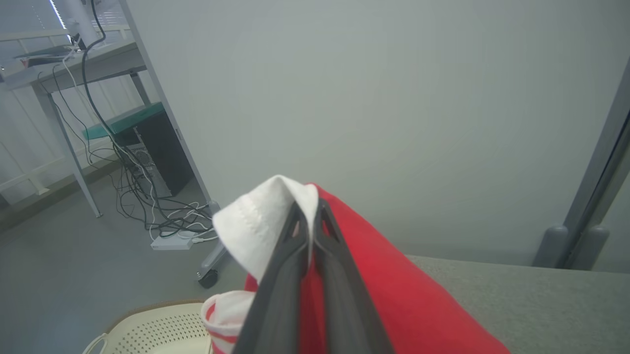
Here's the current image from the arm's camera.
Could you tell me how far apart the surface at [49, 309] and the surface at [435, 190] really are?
Approximately 130.6 centimetres.
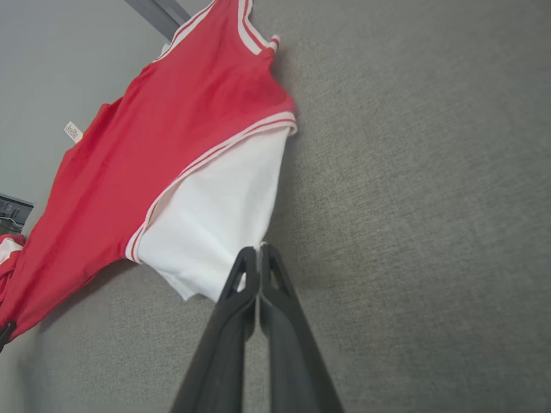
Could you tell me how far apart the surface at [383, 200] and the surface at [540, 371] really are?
Approximately 7.6 centimetres.
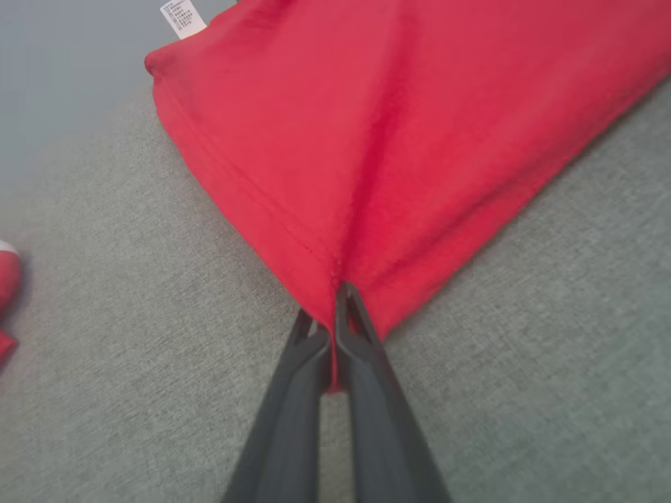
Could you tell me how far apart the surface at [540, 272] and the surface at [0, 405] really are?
Approximately 23.3 centimetres.
